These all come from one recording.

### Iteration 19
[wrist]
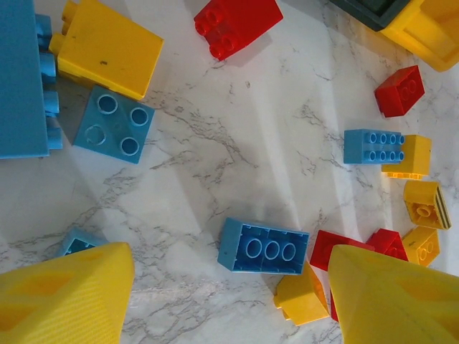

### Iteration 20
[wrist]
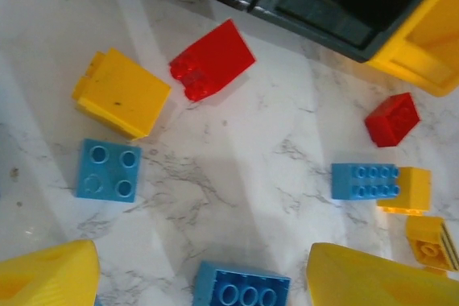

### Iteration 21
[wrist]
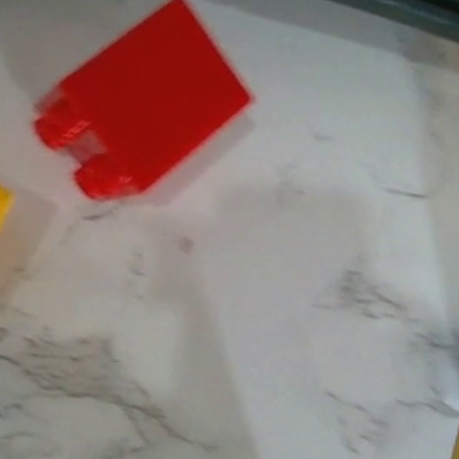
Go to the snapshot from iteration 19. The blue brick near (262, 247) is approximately 3.1 cm in width.
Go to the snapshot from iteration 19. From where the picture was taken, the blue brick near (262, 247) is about 19.2 cm away.
